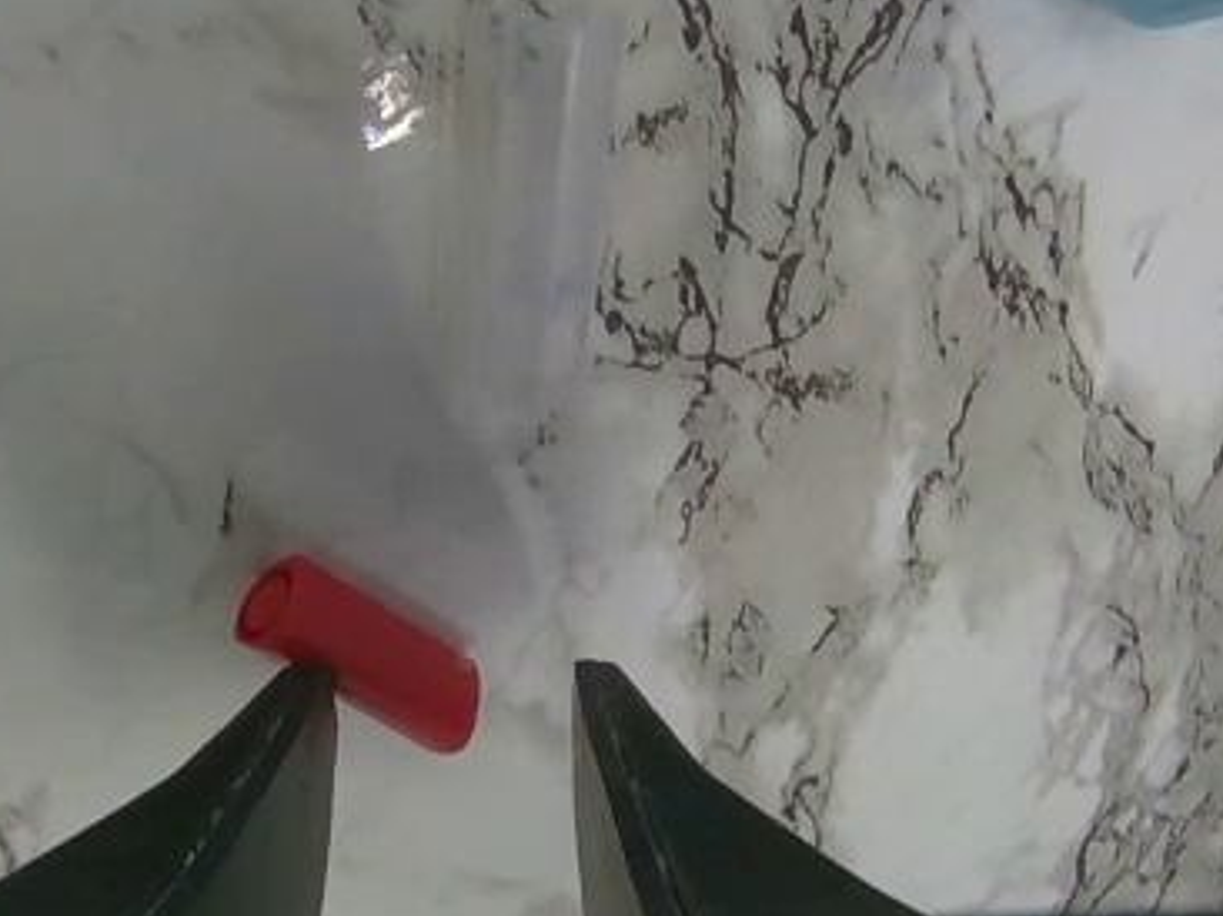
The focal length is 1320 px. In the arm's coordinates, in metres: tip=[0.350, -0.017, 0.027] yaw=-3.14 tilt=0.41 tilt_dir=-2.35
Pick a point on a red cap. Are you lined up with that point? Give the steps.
Red cap: at (302, 613)
Spot straight below the gripper: (418, 613)
Offset right in the picture ≈ -0.014 m
Offset up in the picture ≈ 0.006 m
Picture right, in the arm's axes = (cos(yaw), sin(yaw)) = (cos(-3.14), sin(-3.14)) = (-1.000, -0.002)
Picture up, in the arm's axes = (-sin(yaw), cos(yaw)) = (0.002, -1.000)
Move = offset right × picture right + offset up × picture up = -0.014 × (-1.000, -0.002) + 0.006 × (0.002, -1.000) = (0.014, -0.006) m
Goal = tip + move = (0.350, -0.017) + (0.014, -0.006) = (0.364, -0.023) m
Distance to move = √(0.014² + (-0.006)²) = 0.015 m
Lined up (within 0.02 m)? 0.015 < 0.02, so yes
